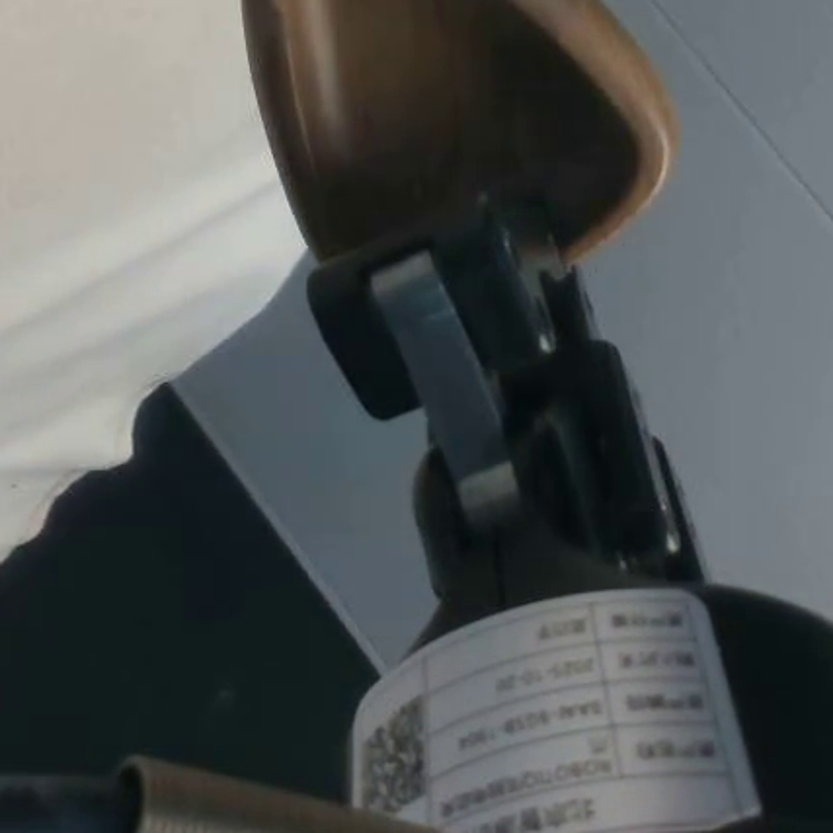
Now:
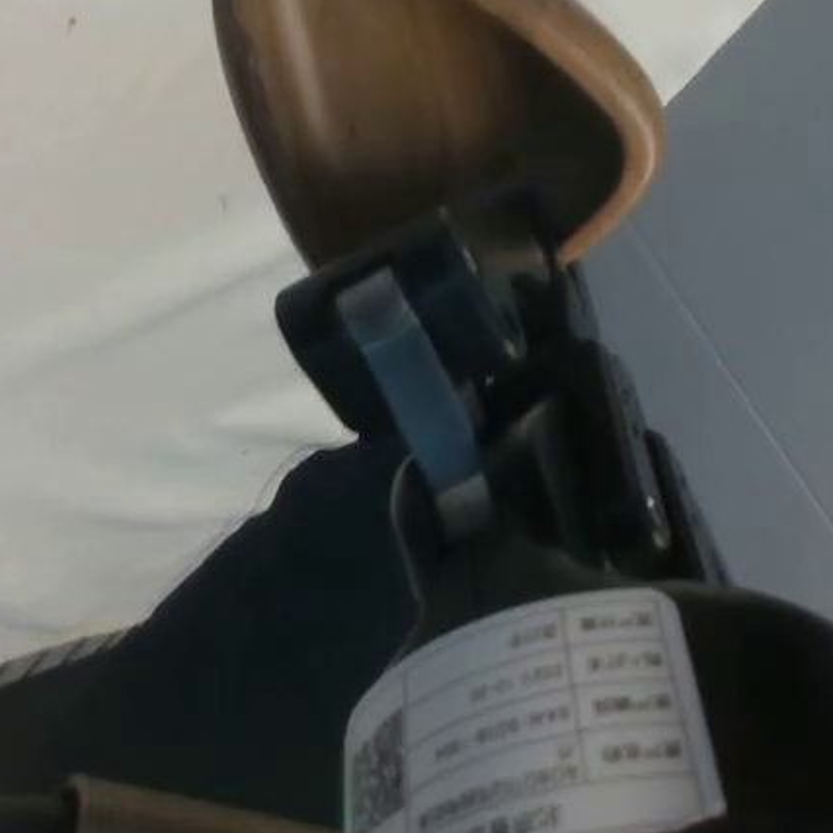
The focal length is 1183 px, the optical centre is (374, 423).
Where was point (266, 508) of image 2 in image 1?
[35, 534]
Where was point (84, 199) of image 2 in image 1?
out of view
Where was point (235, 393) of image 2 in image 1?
[4, 434]
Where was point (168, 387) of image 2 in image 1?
out of view
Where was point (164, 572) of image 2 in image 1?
out of view
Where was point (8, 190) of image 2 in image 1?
out of view
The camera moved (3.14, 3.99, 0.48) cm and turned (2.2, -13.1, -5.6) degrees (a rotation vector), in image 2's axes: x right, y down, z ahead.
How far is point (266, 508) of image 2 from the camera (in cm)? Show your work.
Match in image 1: (35, 534)
Lens distortion: small
Without the rotation = (35, 534) rotated by (-2.2, 13.1, 5.6) degrees = (302, 555)
Shift in y = 555 - 508 = 47 px
Pixels from centre = 555 - 423 = 132 px
Depth = (focal length * move down - pixels from centre * move ahead) / shift = (1183 * 3.99 - 132 * 0.48) / 47 = (4720.17 - 63.36) / 47 = 4656.81 / 47 = 99.1 cm
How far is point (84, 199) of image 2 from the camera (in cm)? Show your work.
Match in image 1: out of view, so can't triangulate
Estimated depth ~ 47.4 cm
